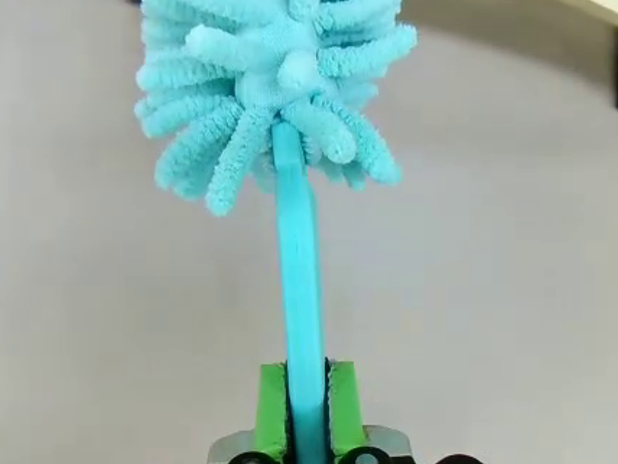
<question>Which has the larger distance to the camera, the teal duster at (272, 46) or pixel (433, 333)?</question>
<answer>pixel (433, 333)</answer>
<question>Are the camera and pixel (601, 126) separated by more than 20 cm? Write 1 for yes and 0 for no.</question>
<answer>1</answer>
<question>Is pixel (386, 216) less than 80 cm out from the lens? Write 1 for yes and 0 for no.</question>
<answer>1</answer>
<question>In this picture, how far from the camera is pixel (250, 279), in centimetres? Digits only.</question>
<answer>37.4</answer>
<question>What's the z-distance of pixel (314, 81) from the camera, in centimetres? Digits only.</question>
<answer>12.7</answer>
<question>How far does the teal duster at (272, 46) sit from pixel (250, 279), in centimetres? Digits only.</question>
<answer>26.6</answer>
